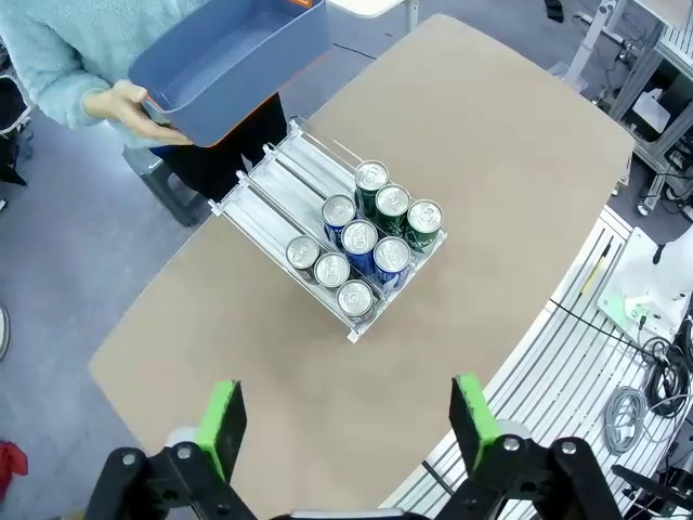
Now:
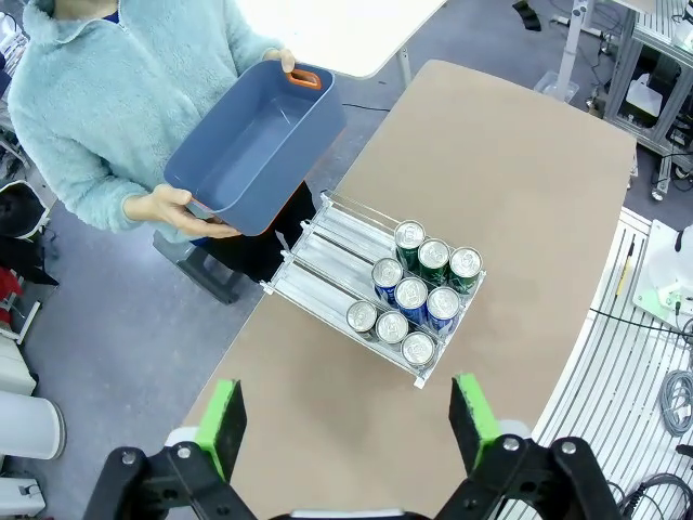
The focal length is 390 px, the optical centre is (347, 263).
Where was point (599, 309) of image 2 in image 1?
[560, 302]
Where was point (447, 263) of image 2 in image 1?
[405, 213]
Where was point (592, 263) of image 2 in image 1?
[563, 252]
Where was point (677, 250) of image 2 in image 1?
[654, 263]
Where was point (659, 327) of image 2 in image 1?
[619, 337]
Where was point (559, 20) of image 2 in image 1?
[583, 17]
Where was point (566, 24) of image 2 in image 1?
[590, 22]
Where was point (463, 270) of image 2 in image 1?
[421, 224]
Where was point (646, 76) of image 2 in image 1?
[659, 91]
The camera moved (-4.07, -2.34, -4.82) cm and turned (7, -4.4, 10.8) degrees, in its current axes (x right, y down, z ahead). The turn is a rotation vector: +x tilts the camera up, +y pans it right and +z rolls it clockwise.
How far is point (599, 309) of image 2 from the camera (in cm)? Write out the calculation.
In image 1: (560, 302)
Lens distortion: too large to triangulate
Depth ≈ 76.0 cm
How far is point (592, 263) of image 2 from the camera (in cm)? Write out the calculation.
In image 1: (563, 252)
Lens distortion: too large to triangulate
Depth ≈ 67.4 cm
